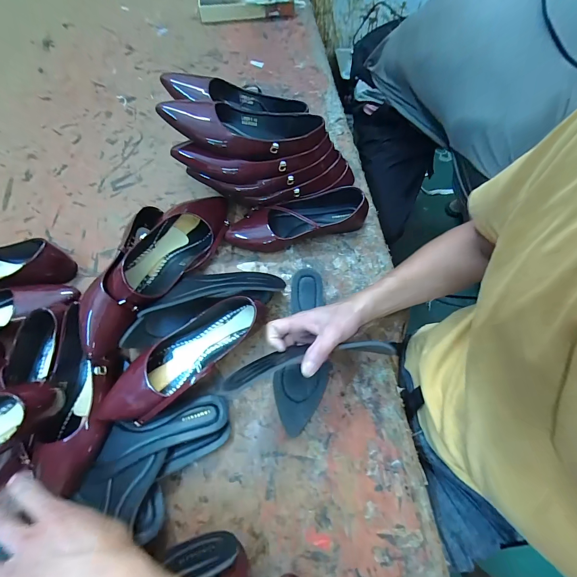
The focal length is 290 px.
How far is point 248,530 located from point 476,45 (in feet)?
2.913

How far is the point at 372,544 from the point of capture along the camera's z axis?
386 millimetres

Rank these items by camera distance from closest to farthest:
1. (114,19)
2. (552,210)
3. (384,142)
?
(552,210), (384,142), (114,19)

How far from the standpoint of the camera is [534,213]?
0.265 meters

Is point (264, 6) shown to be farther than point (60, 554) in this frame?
Yes

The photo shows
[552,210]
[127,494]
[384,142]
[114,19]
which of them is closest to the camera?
[552,210]

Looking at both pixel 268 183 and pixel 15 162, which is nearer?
pixel 268 183

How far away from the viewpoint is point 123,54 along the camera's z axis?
0.802 metres

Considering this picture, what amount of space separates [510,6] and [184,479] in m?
0.930

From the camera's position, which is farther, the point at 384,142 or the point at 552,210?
the point at 384,142

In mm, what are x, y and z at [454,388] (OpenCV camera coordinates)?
(244, 146, 429)

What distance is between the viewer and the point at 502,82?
0.550 meters

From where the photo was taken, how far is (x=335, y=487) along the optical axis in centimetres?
41.0

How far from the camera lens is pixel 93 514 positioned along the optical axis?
0.286 meters

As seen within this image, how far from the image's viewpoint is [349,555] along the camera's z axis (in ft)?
1.248

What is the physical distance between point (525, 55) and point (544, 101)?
0.288 feet

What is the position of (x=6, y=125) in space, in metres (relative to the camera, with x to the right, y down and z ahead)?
(-0.659, -0.381, 0.683)

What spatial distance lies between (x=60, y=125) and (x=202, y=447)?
78.9 centimetres

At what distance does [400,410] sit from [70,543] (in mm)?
414

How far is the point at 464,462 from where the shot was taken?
1.421 feet

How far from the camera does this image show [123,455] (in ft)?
1.290

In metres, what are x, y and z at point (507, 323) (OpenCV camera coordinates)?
(0.209, 0.033, 0.280)

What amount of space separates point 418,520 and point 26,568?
1.411 ft
